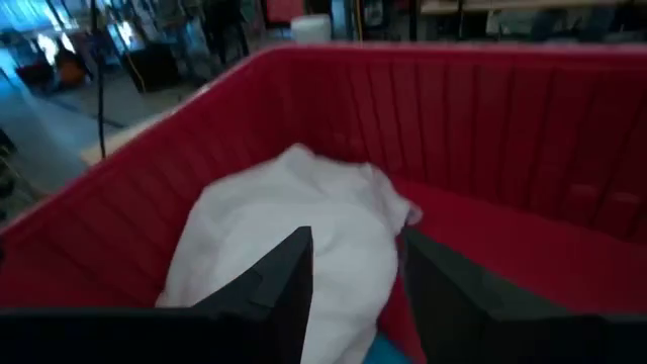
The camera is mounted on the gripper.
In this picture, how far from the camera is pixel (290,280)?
About 0.070 m.

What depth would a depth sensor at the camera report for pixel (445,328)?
About 0.074 m.

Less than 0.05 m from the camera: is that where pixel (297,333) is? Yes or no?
No.

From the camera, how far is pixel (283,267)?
About 0.075 m.

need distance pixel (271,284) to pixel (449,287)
About 0.038 m.

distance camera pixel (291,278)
About 0.071 m.

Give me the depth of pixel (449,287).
About 0.071 m.

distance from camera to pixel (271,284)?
About 0.067 m.

